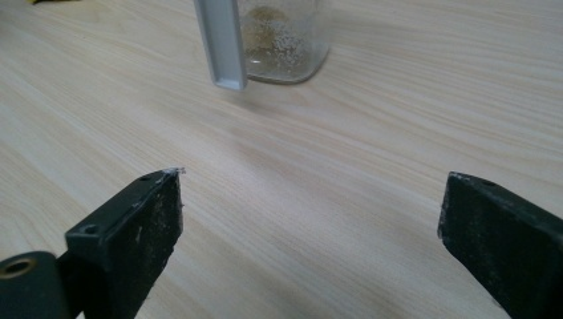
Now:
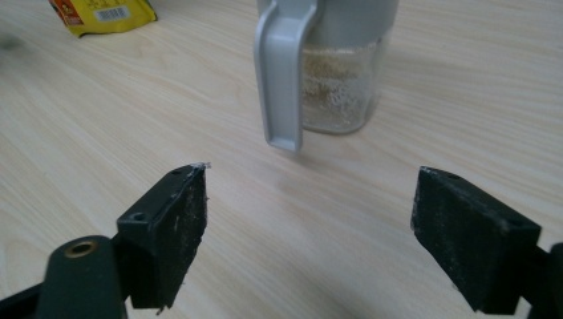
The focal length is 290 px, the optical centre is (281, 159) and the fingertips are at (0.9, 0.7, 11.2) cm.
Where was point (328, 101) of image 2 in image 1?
[273, 48]
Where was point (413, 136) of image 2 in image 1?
[360, 85]
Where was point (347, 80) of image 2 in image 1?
[288, 21]
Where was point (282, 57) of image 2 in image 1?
out of view
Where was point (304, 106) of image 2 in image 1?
[249, 55]
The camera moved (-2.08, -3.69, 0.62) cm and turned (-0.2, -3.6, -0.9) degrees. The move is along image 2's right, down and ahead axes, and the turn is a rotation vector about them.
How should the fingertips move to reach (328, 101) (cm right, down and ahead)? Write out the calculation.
In image 1: (273, 48)
Lens distortion: small
Corrected for the turn = (273, 48) rotated by (0.2, 3.6, 0.9) degrees = (293, 47)
Parallax in y = 47 - 101 = -54 px
Pixels from centre = 47 - 159 = -112 px
Depth = (focal length · move down - pixels from centre · move ahead) / parallax = (290 · (-3.69) - (-112) · 0.62) / (-54) = (-1070.1 - (-69.44)) / (-54) = -1000.66 / (-54) = 18.5 cm
Right of the camera = (x - centre x) · depth / focal length = (328 - 281) · 18.5 / 290 = 3.0 cm
Down from the camera = (y - centre y) · depth / focal length = (101 - 159) · 18.5 / 290 = -3.7 cm
From the fingertips = (right, down, depth) - fingertips = (3.0, -3.7, 18.5) - (0.9, 0.7, 11.2) = (2.1, -4.4, 7.3) cm
If I closed now, would that point be between the fingertips? no
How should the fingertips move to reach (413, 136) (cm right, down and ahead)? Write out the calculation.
In image 1: (360, 85)
Lens distortion: small
Corrected for the turn = (360, 85) rotated by (0.2, 3.6, 0.9) degrees = (381, 84)
Parallax in y = 84 - 136 = -52 px
Pixels from centre = 84 - 159 = -75 px
Depth = (focal length · move down - pixels from centre · move ahead) / parallax = (290 · (-3.69) - (-75) · 0.62) / (-52) = (-1070.1 - (-46.5)) / (-52) = -1023.6 / (-52) = 19.7 cm
Right of the camera = (x - centre x) · depth / focal length = (413 - 281) · 19.7 / 290 = 9.0 cm
Down from the camera = (y - centre y) · depth / focal length = (136 - 159) · 19.7 / 290 = -1.6 cm
From the fingertips = (right, down, depth) - fingertips = (9.0, -1.6, 19.7) - (0.9, 0.7, 11.2) = (8.1, -2.3, 8.5) cm
If I closed now, would that point be between the fingertips? no
